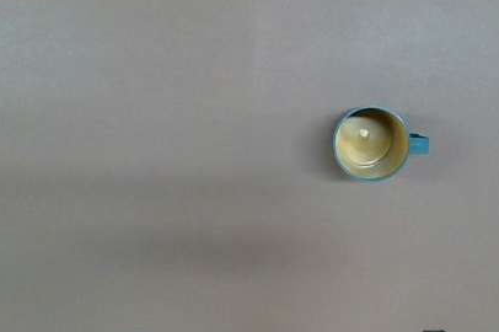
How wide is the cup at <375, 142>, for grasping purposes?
95 mm
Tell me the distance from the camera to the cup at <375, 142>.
596 mm
